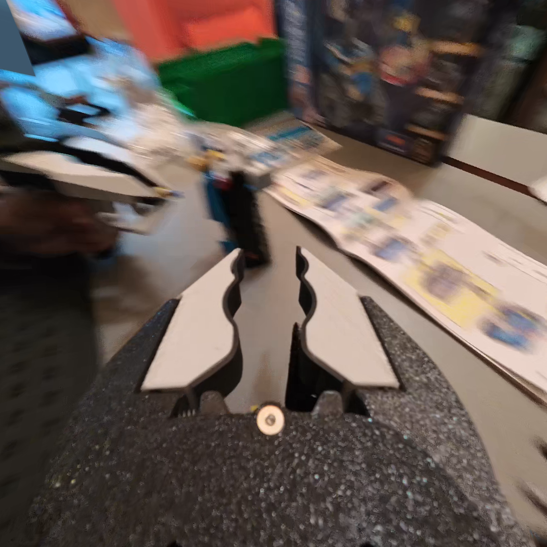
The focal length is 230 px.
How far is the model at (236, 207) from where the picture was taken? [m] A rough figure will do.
0.19 meters.
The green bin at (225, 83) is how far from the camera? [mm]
419 millimeters.
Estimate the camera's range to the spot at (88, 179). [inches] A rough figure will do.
6 inches.
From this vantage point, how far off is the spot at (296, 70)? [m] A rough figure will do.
0.42 meters.
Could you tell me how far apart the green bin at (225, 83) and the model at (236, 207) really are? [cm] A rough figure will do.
37 centimeters.
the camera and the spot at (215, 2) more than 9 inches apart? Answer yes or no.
Yes.
